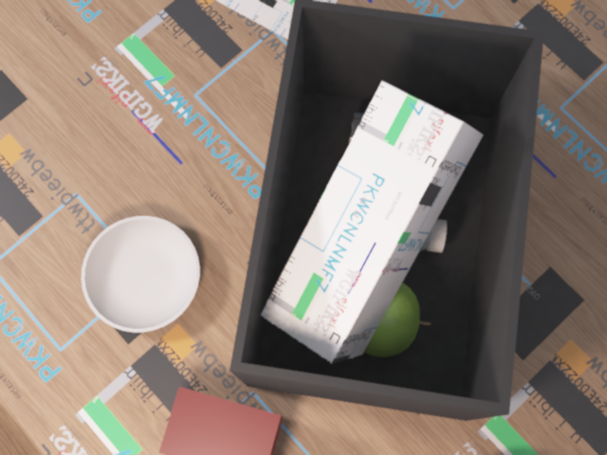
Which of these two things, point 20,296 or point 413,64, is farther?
point 20,296

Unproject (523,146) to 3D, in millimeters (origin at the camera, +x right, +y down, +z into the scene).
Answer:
(169, -62, 641)

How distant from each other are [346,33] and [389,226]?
0.180m

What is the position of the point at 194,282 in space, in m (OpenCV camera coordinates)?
(-0.099, 0.050, 0.763)

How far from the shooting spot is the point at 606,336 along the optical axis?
30.23 inches

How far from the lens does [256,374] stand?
1.949ft

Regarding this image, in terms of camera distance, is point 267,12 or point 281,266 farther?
point 267,12

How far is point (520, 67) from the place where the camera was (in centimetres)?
70.1

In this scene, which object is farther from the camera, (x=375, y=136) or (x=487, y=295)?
(x=487, y=295)

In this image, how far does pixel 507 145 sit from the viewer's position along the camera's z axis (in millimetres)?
705

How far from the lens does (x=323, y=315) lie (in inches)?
25.38

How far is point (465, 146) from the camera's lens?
64.3 centimetres

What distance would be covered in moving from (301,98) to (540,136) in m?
0.238

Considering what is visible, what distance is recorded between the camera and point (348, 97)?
2.703 ft

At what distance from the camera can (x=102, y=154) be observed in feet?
2.680

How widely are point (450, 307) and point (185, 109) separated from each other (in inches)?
12.70

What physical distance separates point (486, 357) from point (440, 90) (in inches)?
10.18
